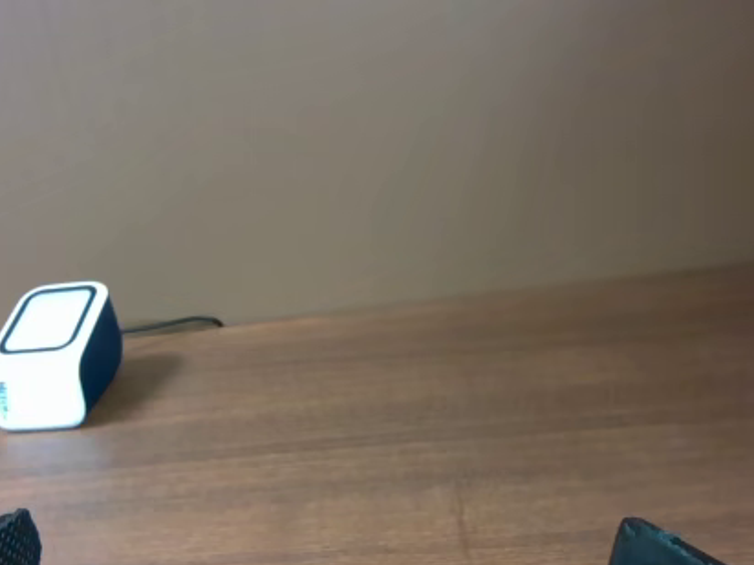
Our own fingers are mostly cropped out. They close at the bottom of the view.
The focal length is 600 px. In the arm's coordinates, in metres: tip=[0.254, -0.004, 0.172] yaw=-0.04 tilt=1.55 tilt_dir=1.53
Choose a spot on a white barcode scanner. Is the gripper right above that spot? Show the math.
White barcode scanner: pixel (55, 355)
Spot straight below the gripper: below the image
Error right in the image: about -0.238 m
Error up in the image: about 0.353 m
Image right, in the arm's axes = (cos(yaw), sin(yaw)) = (cos(-0.04), sin(-0.04)) = (0.999, -0.040)
Image up, in the arm's axes = (-sin(yaw), cos(yaw)) = (0.040, 0.999)
Move = error right * image right + error up * image up = -0.238 * (0.999, -0.040) + 0.353 * (0.040, 0.999) = (-0.224, 0.362) m
Target = tip + move = (0.254, -0.004) + (-0.224, 0.362) = (0.030, 0.358) m
Length of the move = sqrt((-0.224)^2 + 0.362^2) = 0.426 m
Lined up (within 0.02 m)? 0.426 >= 0.02, so no
